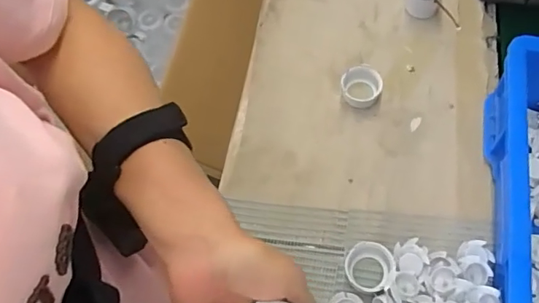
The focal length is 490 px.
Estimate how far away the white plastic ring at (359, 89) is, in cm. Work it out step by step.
Endpoints: (361, 65), (361, 109)
Real size: about 5.9 cm
Size in the image = 109 - 65 = 44 px
Distance from the camera = focal length * real size / size in the image = 490 * 5.9 / 44 = 65.7 cm
